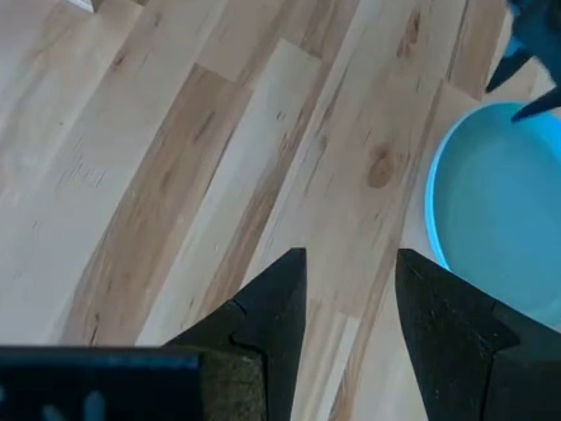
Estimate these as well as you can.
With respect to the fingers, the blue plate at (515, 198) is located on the right.
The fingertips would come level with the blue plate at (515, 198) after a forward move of 0.237 meters.
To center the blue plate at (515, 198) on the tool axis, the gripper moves 0.159 meters to the right and 0.067 meters down.
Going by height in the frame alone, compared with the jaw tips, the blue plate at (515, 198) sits higher.
